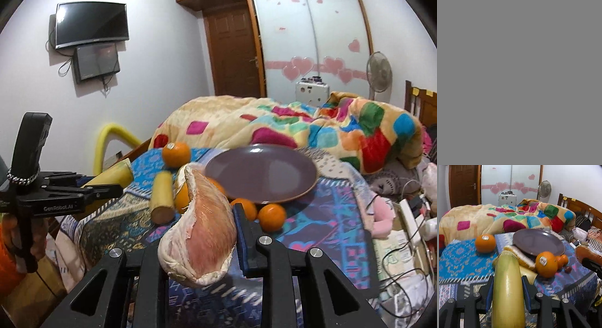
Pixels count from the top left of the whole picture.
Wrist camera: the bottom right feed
Q: Any idea how wide the stickered orange at pixel (485, 245) is? (in inches)
A: 2.5 in
Q: If I'm looking through this camera, how far away is the purple plate at pixel (536, 241)? (in inches)
A: 12.5 in
Q: I'd like the distance from the camera to the larger orange at pixel (546, 264). (in inches)
A: 6.8 in
Q: When you look at this picture and think about how far things are from the camera, which would you say is nearer, the stickered orange at pixel (485, 245) or the patchwork blanket at pixel (502, 221)?
A: the stickered orange
